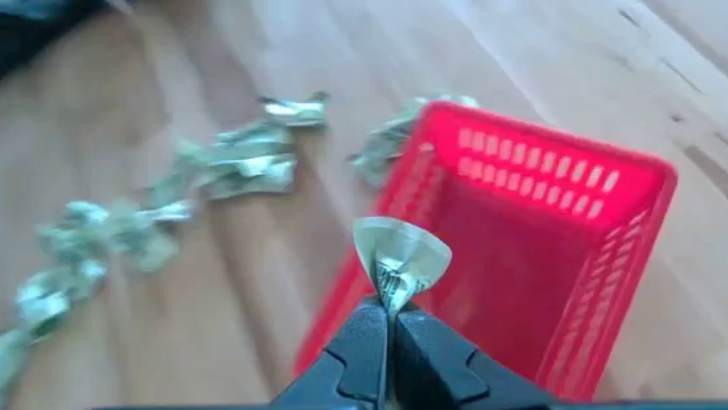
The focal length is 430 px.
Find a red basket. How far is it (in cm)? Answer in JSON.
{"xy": [543, 203], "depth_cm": 22.8}
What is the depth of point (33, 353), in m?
0.319
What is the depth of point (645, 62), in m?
0.243
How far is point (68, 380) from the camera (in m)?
0.303
